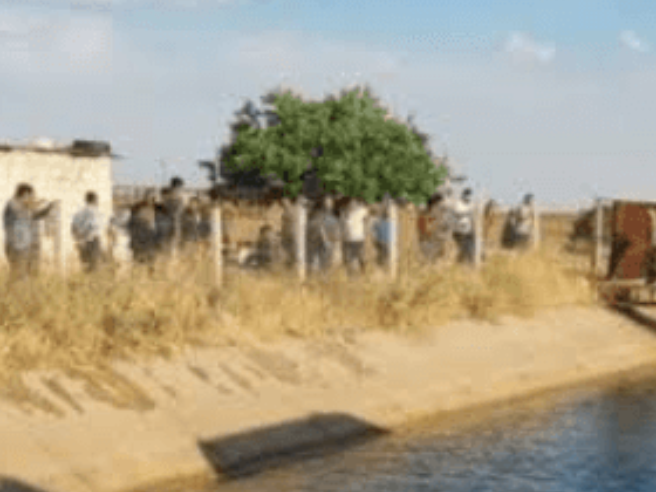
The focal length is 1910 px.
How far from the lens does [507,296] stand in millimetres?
37202

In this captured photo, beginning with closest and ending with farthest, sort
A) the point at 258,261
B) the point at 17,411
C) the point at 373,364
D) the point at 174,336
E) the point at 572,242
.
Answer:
the point at 17,411
the point at 174,336
the point at 373,364
the point at 258,261
the point at 572,242

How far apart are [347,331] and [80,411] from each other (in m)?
9.78

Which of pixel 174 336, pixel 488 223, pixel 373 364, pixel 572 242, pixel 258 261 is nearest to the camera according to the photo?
pixel 174 336

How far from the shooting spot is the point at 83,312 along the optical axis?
74.8 feet

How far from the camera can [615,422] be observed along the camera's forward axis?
94.1 ft

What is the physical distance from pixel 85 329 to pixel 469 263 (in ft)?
58.5

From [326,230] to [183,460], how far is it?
1335cm

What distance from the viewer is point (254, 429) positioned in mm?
23524

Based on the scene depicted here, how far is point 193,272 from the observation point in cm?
2740

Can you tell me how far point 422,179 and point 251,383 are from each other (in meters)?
43.1

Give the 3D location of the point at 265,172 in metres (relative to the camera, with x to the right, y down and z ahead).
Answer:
(-2.13, -2.53, 65.72)

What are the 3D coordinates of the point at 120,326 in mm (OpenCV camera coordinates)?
(-2571, 1002, 23625)

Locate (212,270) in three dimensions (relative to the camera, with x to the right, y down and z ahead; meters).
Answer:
(-1.70, 0.36, 28.05)

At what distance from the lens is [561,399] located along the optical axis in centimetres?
3236

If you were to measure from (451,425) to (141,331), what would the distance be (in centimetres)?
565

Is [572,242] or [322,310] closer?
[322,310]

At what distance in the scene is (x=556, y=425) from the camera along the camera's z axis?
28.1 m

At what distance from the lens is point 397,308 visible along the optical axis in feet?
106

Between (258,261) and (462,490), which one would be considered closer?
(462,490)

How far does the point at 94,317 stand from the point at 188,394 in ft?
4.89

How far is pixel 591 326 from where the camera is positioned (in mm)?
40152

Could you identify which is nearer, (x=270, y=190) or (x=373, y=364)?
(x=373, y=364)
